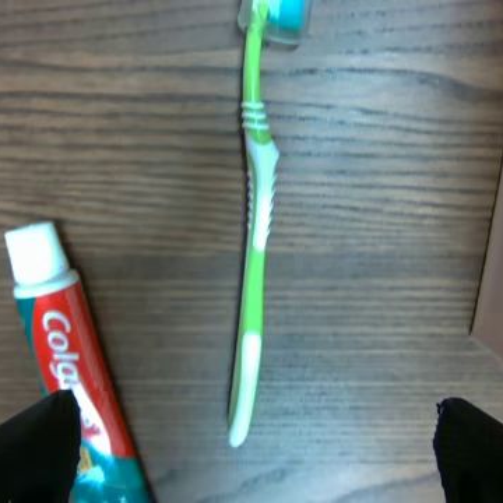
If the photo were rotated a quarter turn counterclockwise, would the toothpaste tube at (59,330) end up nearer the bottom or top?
bottom
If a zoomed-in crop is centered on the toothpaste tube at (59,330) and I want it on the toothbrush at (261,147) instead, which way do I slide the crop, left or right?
right
